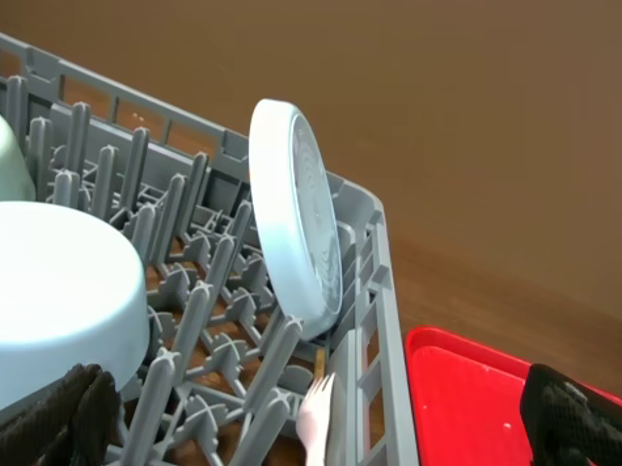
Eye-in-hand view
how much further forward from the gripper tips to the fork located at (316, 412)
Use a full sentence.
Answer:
Depth-wise, along the approach, the fork located at (316, 412) lies in front of the fingers by 112 mm.
